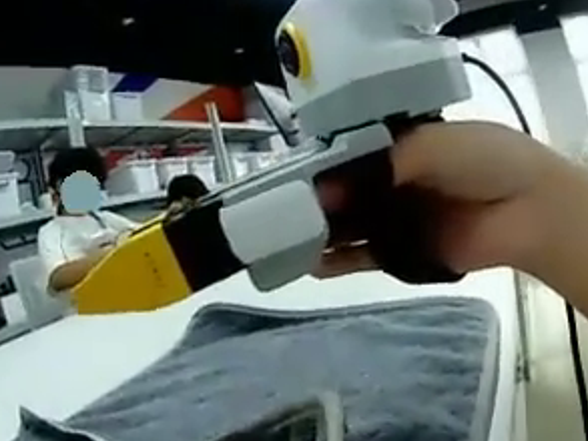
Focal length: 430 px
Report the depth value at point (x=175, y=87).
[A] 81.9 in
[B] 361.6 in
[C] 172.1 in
[C] 172.1 in

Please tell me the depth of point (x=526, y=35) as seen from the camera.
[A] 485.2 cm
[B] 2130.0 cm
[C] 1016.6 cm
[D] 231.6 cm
[A] 485.2 cm

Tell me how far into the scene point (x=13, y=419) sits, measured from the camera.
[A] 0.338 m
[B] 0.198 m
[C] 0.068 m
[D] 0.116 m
[A] 0.338 m

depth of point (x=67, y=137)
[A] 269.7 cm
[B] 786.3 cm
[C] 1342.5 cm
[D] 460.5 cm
[A] 269.7 cm

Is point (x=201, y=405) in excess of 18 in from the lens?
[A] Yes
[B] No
[B] No

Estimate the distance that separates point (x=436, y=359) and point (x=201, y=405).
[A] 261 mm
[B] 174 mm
[B] 174 mm

